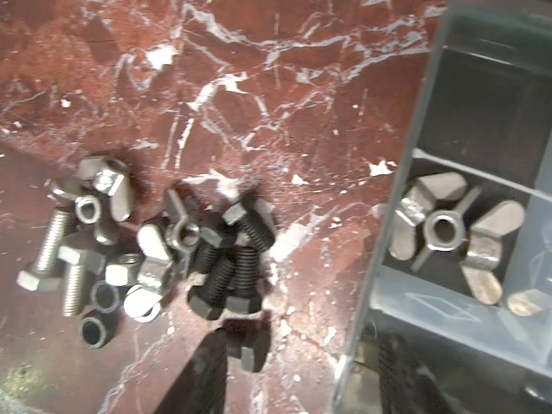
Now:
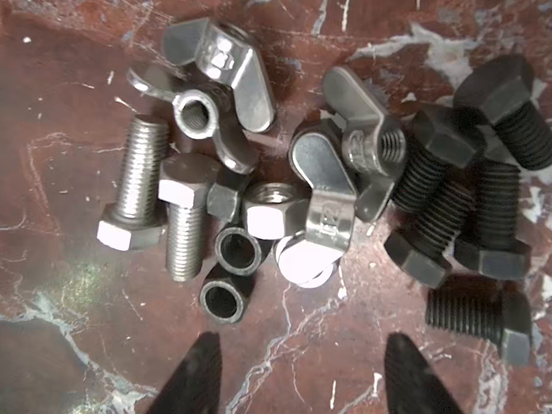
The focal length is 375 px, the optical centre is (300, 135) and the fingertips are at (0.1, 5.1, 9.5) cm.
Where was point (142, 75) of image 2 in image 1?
[61, 185]
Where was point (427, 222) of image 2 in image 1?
[208, 281]
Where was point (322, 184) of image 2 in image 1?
[152, 254]
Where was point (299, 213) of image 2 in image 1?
[136, 270]
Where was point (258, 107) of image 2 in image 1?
[122, 208]
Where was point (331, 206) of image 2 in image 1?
[153, 267]
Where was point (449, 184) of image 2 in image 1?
[221, 258]
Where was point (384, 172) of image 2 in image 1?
[183, 249]
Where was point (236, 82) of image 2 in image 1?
[112, 193]
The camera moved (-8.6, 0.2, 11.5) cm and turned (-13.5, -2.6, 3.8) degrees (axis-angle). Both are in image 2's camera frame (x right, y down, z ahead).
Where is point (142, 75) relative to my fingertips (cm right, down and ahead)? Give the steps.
In image 1: (61, 185)
Lens distortion: small
Corrected for the turn = (61, 185) rotated by (13.5, 2.6, -3.8) degrees = (87, 111)
Shift in x = 87 − 142 = -55 px
Pixels from centre = 87 − 300 = -213 px
Depth = (focal length × move right − pixels from centre × move ahead) ÷ shift = (375 × (-8.6) − (-213) × 11.5) ÷ (-55) = (-3225 − (-2449.5)) ÷ (-55) = -775.5 ÷ (-55) = 14.1 cm
Right of the camera = (x − centre x) × depth ÷ focal length = (142 − 300) × 14.1 ÷ 375 = -5.9 cm
Down from the camera = (y − centre y) × depth ÷ focal length = (75 − 135) × 14.1 ÷ 375 = -2.3 cm
From the fingertips = (right, down, depth) − fingertips = (-5.9, -2.3, 14.1) − (0.1, 5.1, 9.5) = (-6.0, -7.4, 4.6) cm
Between the fingers? no
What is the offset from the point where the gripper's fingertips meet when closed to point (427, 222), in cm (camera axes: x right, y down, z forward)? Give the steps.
In image 1: (208, 281)
Lens distortion: small
Corrected for the turn = (208, 281) rotated by (13.5, 2.6, -3.8) degrees = (237, 190)
Shift in x = 237 − 427 = -190 px
Pixels from centre = 237 − 300 = -63 px
Depth = (focal length × move right − pixels from centre × move ahead) ÷ shift = (375 × (-8.6) − (-63) × 11.5) ÷ (-190) = (-3225 − (-724.5)) ÷ (-190) = -2500.5 ÷ (-190) = 13.2 cm
Right of the camera ≈ 4.5 cm
Down from the camera ≈ 2.9 cm
From the fingertips = (right, down, depth) − fingertips = (4.5, 2.9, 13.2) − (0.1, 5.1, 9.5) = (4.4, -2.2, 3.7) cm
Between the fingers? no
